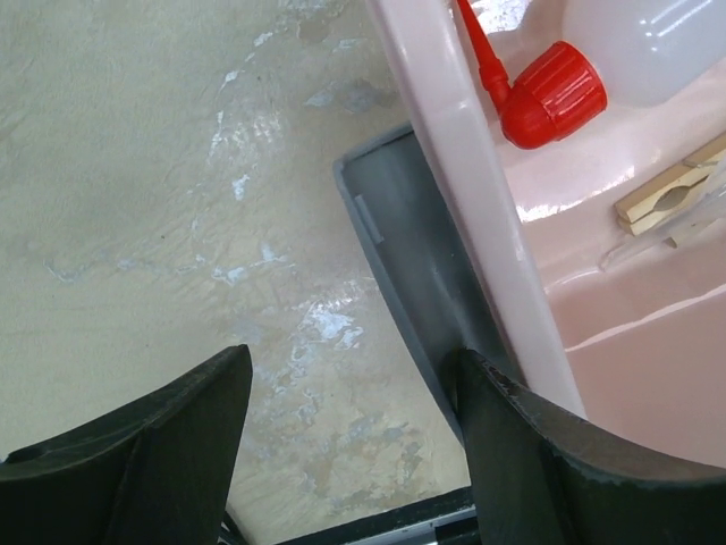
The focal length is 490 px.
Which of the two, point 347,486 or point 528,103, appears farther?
point 347,486

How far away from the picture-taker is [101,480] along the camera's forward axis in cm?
6.6

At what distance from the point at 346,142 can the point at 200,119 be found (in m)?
0.07

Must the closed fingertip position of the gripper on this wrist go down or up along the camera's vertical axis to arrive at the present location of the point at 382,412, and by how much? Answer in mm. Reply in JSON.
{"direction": "down", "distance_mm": 62}

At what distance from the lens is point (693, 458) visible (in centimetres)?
17.1

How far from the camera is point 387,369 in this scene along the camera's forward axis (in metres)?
0.29

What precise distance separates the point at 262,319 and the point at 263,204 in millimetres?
66

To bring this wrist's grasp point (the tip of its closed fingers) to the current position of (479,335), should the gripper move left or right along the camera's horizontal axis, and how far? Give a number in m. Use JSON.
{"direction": "right", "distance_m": 0.035}

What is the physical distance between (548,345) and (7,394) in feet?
1.03

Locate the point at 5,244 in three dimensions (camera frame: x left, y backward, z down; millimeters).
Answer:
(185, -256, -14)

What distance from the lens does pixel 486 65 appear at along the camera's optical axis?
20.4 centimetres

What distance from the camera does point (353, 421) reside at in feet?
1.00

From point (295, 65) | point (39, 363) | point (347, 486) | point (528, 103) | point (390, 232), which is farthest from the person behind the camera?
point (347, 486)

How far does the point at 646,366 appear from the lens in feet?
0.74

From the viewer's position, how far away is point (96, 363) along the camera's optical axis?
28.5 centimetres

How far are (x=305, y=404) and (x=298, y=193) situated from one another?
13.1 centimetres

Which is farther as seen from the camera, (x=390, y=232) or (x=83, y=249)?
(x=83, y=249)

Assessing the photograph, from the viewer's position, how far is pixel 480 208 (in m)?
0.11

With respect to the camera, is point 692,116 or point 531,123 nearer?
point 531,123

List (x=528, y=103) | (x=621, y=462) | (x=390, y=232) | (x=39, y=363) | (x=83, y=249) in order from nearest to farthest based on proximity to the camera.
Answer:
1. (x=621, y=462)
2. (x=390, y=232)
3. (x=528, y=103)
4. (x=83, y=249)
5. (x=39, y=363)

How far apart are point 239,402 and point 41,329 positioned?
204 millimetres

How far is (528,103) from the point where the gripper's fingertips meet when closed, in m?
0.12

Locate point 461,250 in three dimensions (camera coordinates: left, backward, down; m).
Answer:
(-0.026, -0.127, -0.006)

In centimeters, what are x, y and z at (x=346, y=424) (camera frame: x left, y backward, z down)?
(1.0, -30.6, 9.5)

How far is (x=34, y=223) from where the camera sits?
9.93 inches

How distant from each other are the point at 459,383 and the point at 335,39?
166mm

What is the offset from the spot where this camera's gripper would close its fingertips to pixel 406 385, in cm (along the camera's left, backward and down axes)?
(-3.0, -14.8, 4.3)
